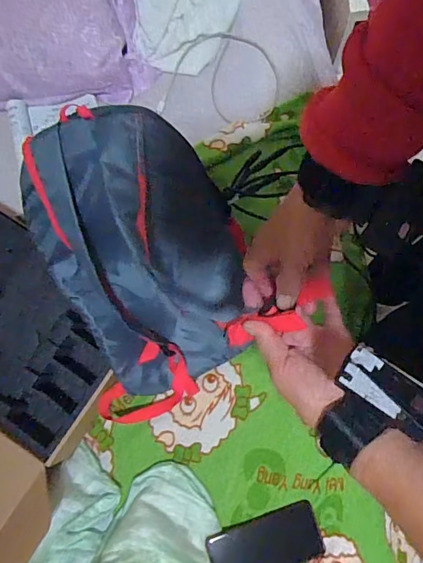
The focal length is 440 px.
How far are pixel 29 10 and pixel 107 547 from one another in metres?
0.830

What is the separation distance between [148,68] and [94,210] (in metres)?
0.401

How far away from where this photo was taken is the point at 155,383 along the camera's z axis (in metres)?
0.630

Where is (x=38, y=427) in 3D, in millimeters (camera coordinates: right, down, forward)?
(-252, 214, 640)

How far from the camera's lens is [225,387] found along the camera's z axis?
2.210 ft

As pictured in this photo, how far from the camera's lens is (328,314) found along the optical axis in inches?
16.17

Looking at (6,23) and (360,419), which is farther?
(6,23)

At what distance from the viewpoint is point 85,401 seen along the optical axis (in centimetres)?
62.8

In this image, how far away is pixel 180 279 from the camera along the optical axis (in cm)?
60.5

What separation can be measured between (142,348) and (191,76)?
50.2 centimetres

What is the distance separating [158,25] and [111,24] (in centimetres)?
8.6

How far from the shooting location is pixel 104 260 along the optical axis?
1.804 ft

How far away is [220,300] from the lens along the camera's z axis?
64.0 cm

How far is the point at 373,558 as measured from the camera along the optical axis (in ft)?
2.063

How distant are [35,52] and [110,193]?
1.552 feet

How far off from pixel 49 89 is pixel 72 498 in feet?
2.180

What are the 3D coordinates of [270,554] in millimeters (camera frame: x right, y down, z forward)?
(85, 394, 625)

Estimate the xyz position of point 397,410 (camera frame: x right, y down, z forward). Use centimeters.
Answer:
(12.8, 8.9, 29.7)

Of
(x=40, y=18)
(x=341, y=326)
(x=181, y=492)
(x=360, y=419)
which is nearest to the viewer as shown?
(x=360, y=419)

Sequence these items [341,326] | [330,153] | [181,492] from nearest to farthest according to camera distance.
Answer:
[330,153] < [341,326] < [181,492]

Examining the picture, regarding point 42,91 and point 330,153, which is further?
point 42,91

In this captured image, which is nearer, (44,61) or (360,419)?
(360,419)

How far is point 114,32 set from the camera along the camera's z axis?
0.741 m
